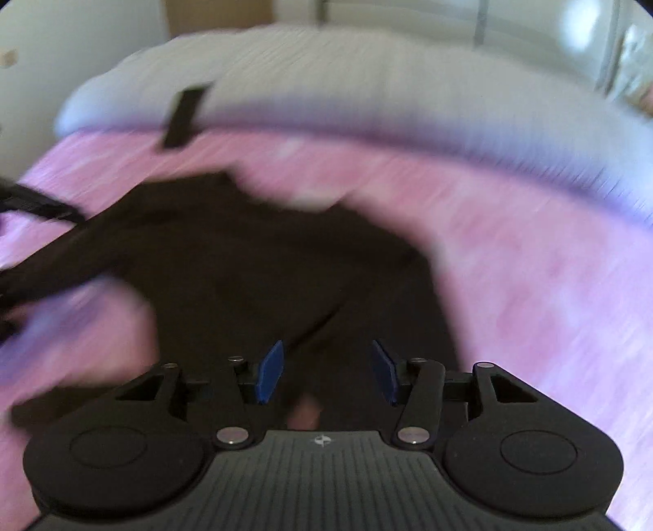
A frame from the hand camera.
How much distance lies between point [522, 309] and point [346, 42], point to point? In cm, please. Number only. 62.2
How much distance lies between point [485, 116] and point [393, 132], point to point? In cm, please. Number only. 16.8
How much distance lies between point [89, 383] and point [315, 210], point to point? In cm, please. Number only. 32.2
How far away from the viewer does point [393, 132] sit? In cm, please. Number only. 47.2
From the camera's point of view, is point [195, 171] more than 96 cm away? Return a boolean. False
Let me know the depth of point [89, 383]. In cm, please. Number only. 22.2
